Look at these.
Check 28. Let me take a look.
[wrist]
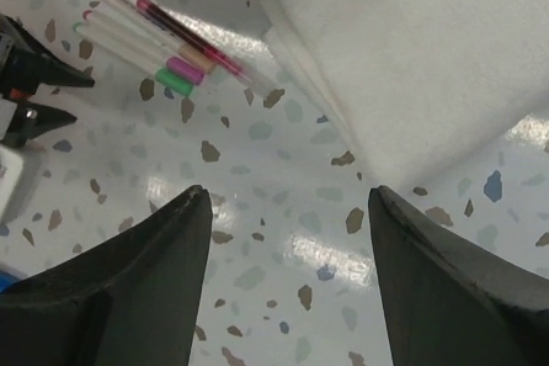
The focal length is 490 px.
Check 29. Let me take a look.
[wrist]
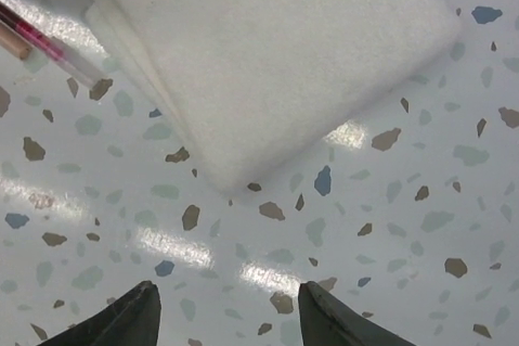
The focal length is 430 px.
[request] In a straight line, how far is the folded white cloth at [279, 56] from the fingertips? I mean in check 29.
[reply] 17.8cm.
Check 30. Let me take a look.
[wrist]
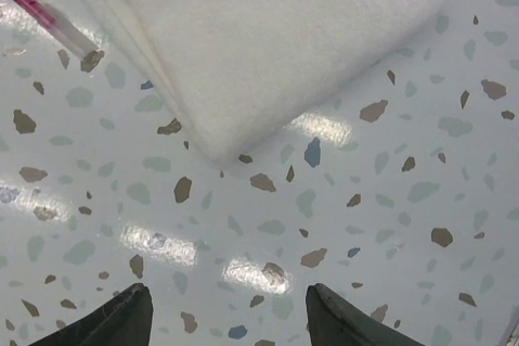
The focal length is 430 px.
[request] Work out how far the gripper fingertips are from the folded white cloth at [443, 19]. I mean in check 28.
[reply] 22.1cm.
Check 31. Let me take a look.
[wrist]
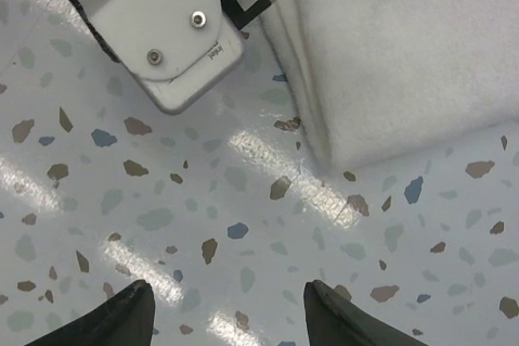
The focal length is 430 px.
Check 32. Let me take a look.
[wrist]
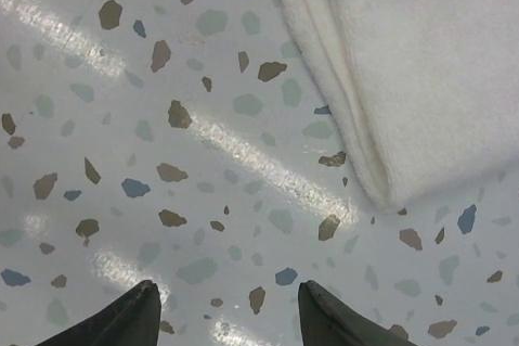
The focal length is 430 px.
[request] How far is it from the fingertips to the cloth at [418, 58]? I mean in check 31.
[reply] 22.8cm.
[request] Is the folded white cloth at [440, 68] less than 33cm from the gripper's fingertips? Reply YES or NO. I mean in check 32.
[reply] YES.
